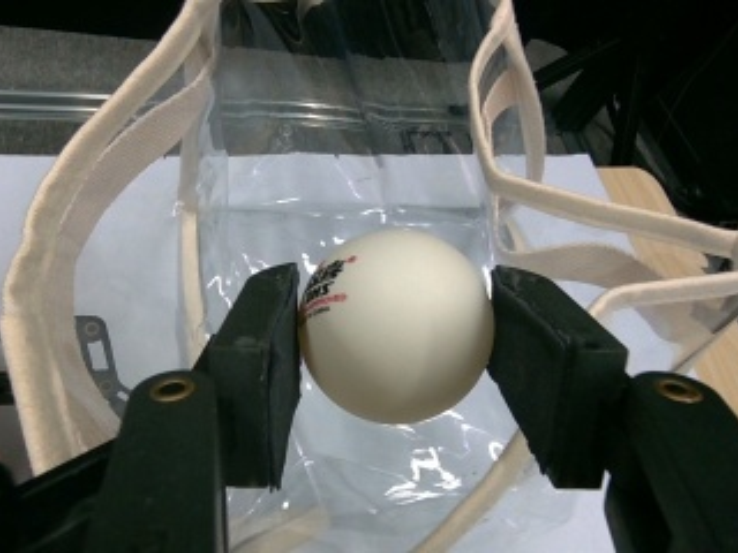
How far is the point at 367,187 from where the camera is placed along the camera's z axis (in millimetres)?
382

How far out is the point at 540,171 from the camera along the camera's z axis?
31.5 centimetres

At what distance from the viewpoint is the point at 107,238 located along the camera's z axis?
12.21 inches

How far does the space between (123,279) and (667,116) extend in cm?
145.4

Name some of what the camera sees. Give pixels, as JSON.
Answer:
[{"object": "white ball", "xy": [395, 323]}]

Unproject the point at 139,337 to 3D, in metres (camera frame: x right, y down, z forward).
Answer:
(-0.135, 0.036, 0.288)

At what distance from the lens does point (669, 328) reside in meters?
0.210

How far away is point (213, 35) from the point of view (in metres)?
0.166

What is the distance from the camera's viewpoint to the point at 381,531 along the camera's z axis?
0.274 metres

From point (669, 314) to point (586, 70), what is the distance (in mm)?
1344

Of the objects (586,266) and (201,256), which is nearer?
(586,266)

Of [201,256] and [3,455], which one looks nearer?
[3,455]

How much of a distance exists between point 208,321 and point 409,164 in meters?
0.202

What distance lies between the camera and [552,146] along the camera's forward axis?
145.2cm

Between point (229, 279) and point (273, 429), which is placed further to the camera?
point (229, 279)

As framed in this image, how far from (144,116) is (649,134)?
1545 millimetres

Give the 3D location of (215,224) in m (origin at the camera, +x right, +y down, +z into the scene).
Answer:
(-0.104, -0.035, 0.334)

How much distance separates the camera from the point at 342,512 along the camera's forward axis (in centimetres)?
27.3
